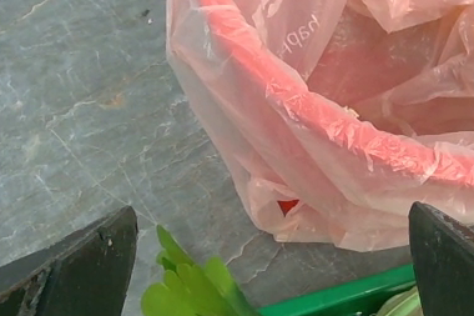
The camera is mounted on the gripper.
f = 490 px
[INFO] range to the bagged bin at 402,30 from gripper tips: 24 cm
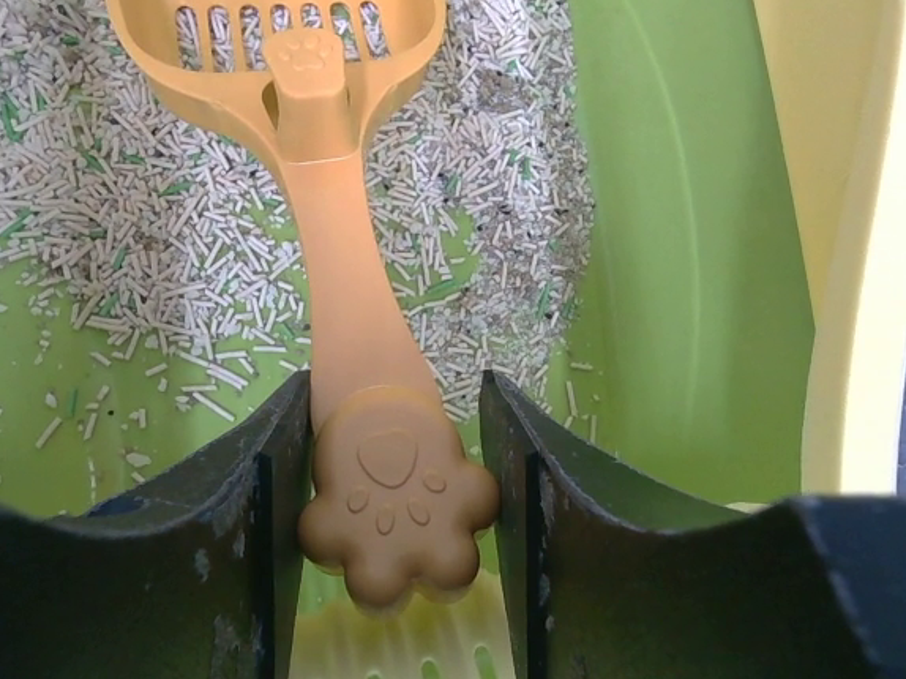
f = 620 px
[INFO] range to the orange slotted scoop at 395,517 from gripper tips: 4 cm
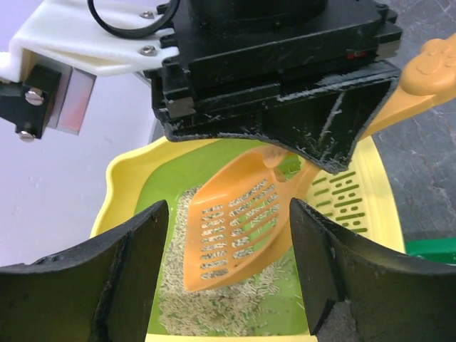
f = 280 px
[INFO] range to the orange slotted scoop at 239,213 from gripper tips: 12 cm
